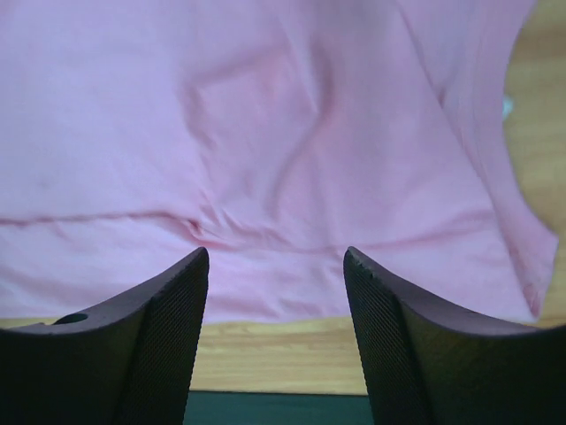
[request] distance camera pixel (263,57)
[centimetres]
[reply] 22.1 centimetres
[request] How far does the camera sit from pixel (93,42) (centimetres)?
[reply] 24.8 centimetres
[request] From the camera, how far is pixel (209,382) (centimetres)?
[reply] 34.9 centimetres
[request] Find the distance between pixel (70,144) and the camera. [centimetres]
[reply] 28.5 centimetres
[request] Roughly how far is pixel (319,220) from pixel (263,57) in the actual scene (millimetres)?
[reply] 117 millimetres
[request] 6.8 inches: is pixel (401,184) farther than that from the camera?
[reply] yes
